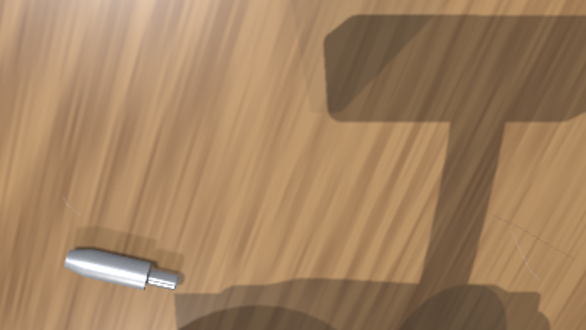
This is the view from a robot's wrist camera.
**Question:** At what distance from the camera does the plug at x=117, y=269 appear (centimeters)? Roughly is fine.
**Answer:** Somewhere near 19 cm.

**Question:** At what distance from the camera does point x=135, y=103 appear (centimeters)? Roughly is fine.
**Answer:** Somewhere near 18 cm.

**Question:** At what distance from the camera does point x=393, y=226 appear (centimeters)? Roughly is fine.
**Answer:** Somewhere near 20 cm.

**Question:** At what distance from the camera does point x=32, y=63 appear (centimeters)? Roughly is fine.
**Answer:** Somewhere near 18 cm.

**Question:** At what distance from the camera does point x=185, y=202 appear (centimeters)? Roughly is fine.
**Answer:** Somewhere near 19 cm.

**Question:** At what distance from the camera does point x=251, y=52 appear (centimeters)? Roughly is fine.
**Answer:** Somewhere near 18 cm.

